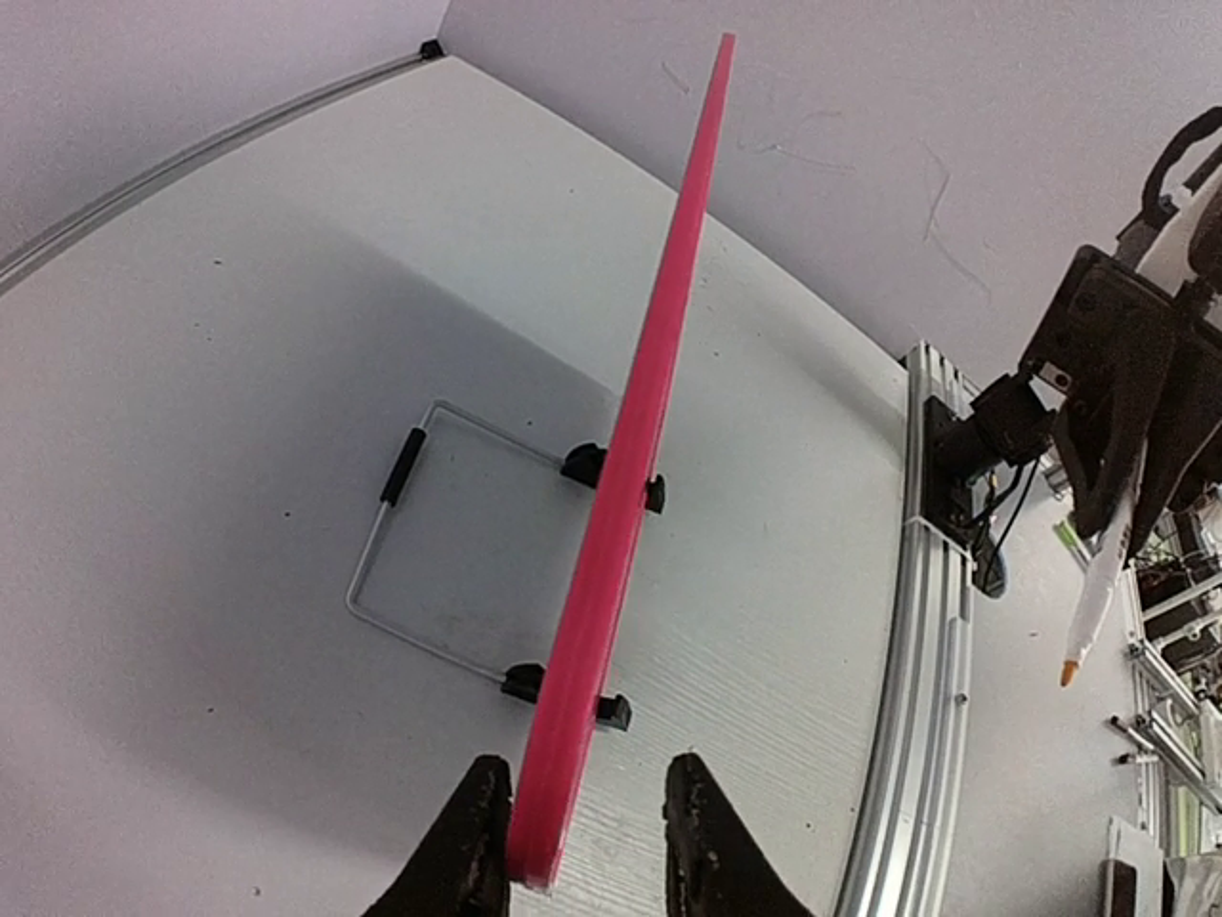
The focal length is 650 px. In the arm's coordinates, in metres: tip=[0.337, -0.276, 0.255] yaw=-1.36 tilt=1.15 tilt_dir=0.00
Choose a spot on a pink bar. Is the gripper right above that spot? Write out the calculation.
Pink bar: at (558, 749)
Spot straight below the gripper: (390, 833)
Offset right in the image ≈ -0.011 m (measured parallel to the ground, though from here the point appears right of the landing spot)
Offset up in the image ≈ 0.001 m
Image right, in the arm's axes = (cos(yaw), sin(yaw)) = (cos(-1.36), sin(-1.36)) = (0.209, -0.978)
Image up, in the arm's axes = (-sin(yaw), cos(yaw)) = (0.978, 0.209)
Move = offset right × image right + offset up × image up = -0.011 × (0.209, -0.978) + 0.001 × (0.978, 0.209) = (-0.001, 0.011) m
Goal = tip + move = (0.337, -0.276) + (-0.001, 0.011) = (0.336, -0.265) m
Distance to move = √((-0.001)² + 0.011²) = 0.011 m
Lined up (within 0.02 m)? 0.011 < 0.02, so yes
